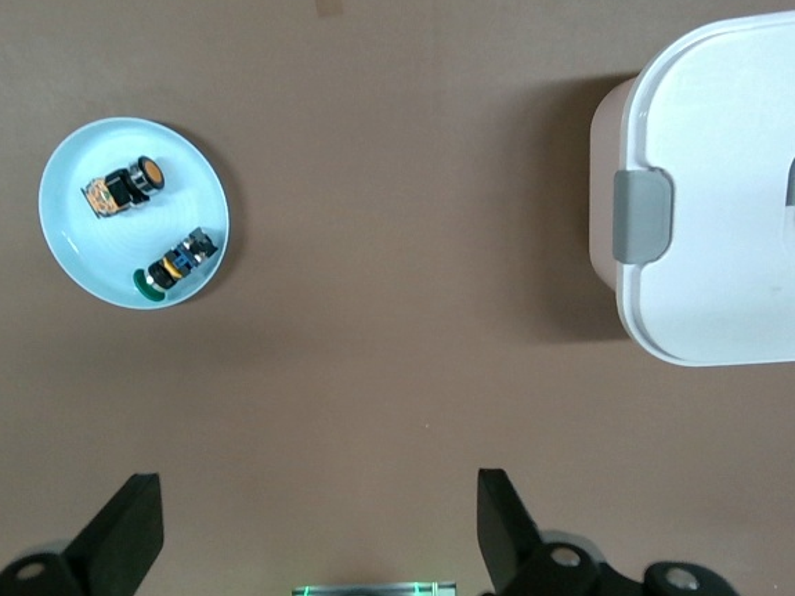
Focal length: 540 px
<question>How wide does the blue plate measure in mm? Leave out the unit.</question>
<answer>186</answer>
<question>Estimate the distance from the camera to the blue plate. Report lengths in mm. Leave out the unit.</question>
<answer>538</answer>
